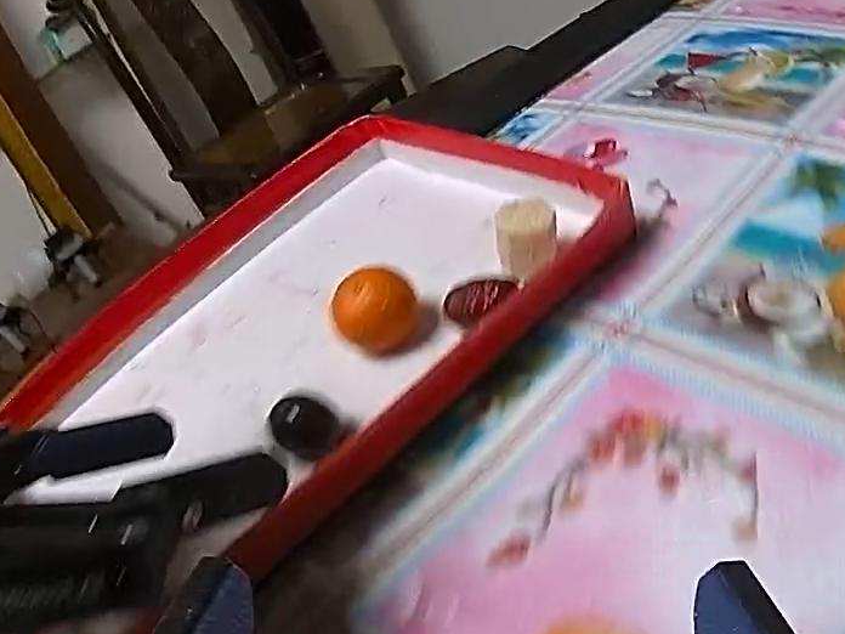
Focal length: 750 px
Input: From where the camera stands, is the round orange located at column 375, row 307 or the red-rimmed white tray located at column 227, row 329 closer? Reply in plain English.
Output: The nearer one is the round orange.
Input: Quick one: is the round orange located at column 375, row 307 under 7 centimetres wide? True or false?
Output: true
